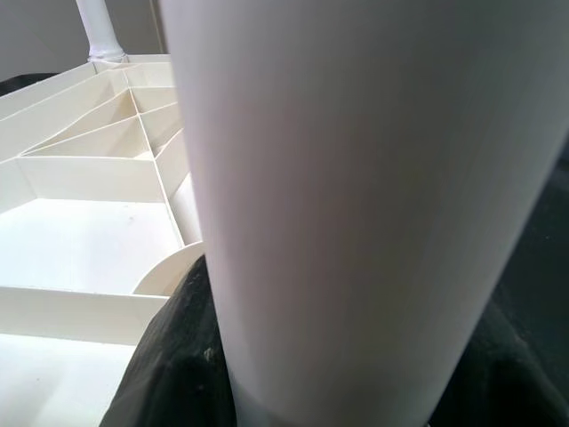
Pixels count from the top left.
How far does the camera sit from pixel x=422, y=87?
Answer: About 3.9 centimetres.
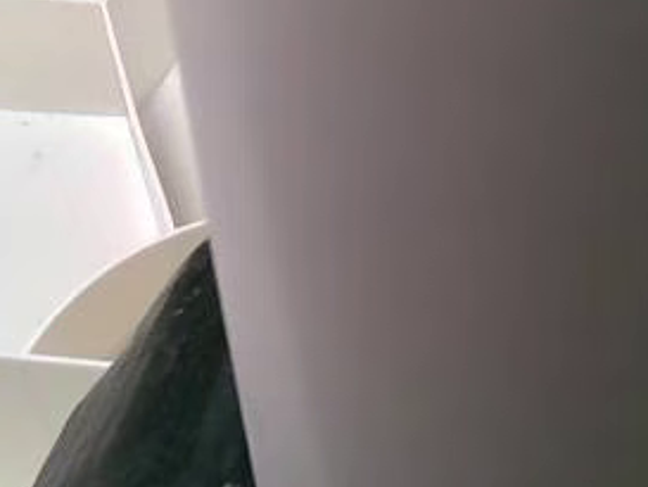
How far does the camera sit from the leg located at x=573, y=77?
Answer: About 4.5 centimetres.
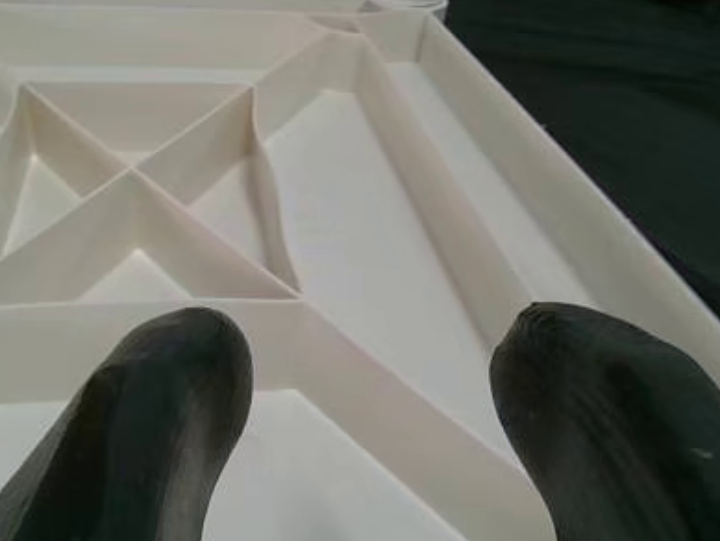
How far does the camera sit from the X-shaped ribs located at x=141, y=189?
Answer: About 22.7 centimetres.
